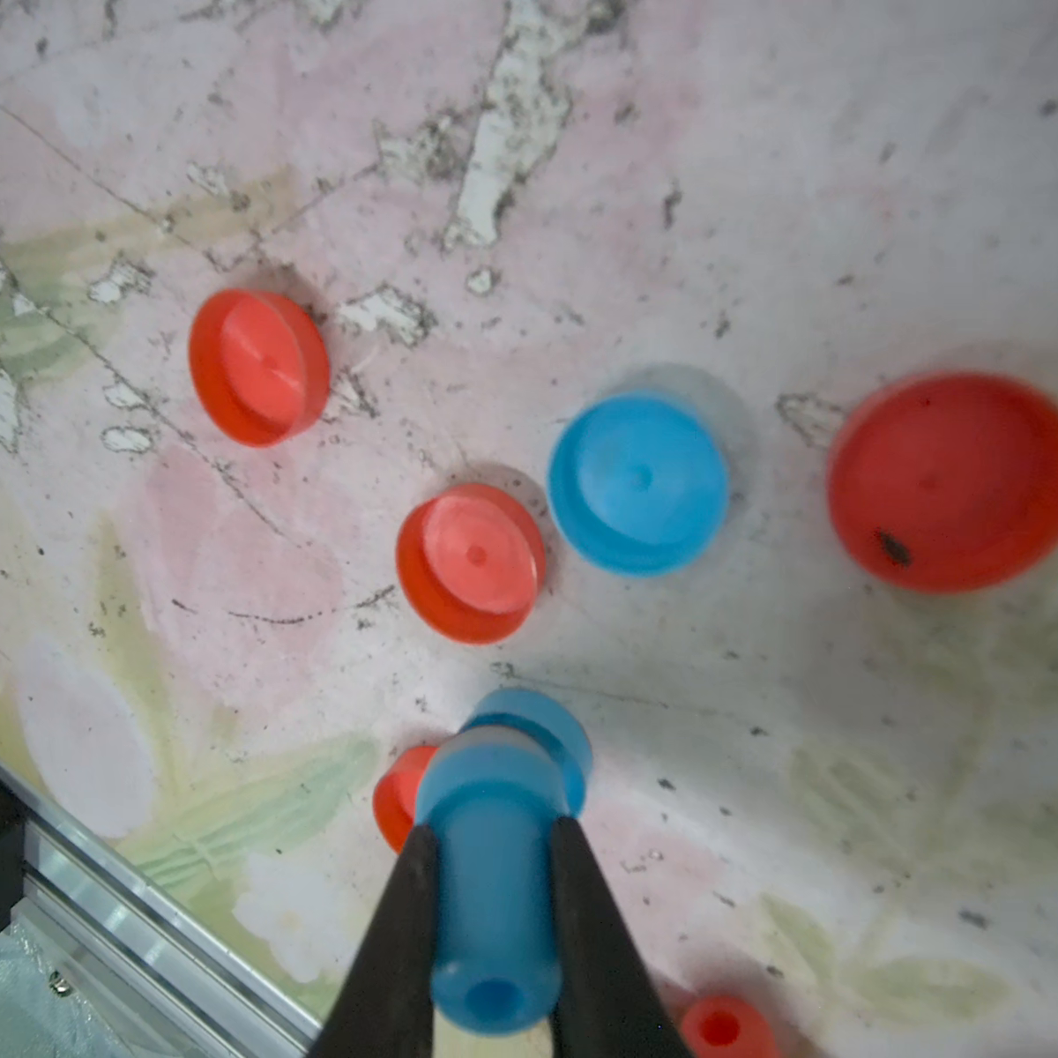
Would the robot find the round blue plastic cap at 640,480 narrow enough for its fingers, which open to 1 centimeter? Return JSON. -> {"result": false}
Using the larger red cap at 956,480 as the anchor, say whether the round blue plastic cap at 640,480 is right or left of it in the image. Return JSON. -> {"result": "left"}
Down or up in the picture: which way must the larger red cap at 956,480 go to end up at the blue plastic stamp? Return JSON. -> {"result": "down"}
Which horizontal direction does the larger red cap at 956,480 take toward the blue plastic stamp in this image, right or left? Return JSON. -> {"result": "left"}
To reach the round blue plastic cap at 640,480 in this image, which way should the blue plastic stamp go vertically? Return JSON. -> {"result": "up"}
